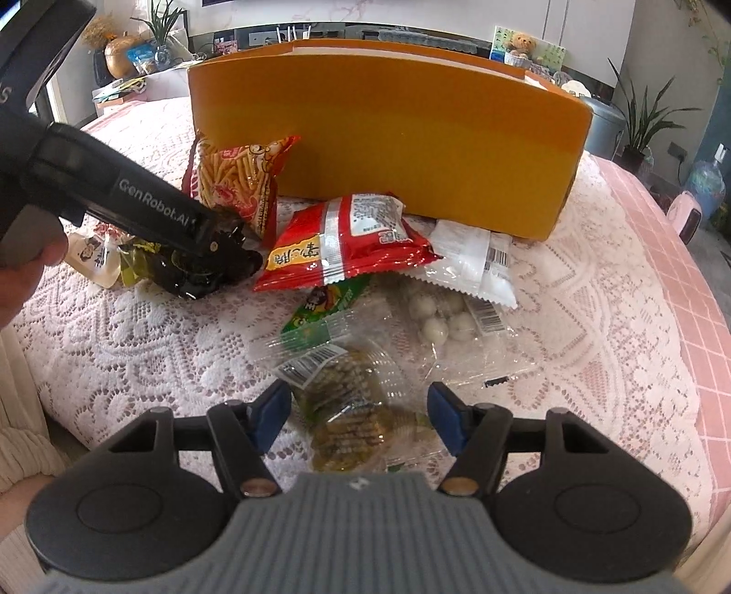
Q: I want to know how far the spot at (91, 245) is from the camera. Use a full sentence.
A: The spot at (91, 245) appears at a camera distance of 21.2 centimetres.
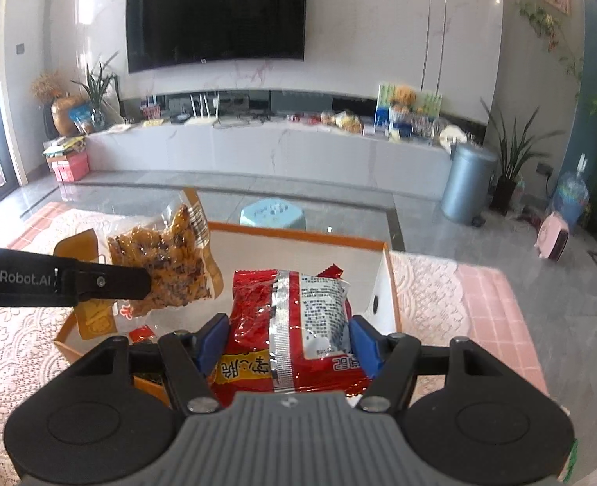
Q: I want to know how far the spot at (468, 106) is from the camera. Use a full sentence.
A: The spot at (468, 106) appears at a camera distance of 144.3 centimetres.
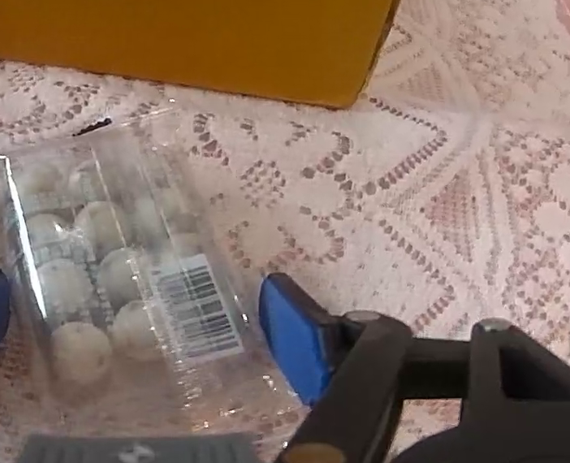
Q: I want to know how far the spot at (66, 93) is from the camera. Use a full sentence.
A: The spot at (66, 93) appears at a camera distance of 19.8 centimetres.
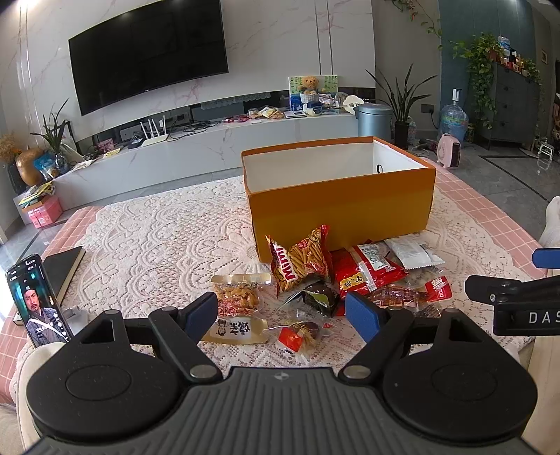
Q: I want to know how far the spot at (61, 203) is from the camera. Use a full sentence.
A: The spot at (61, 203) appears at a camera distance of 160.1 centimetres.
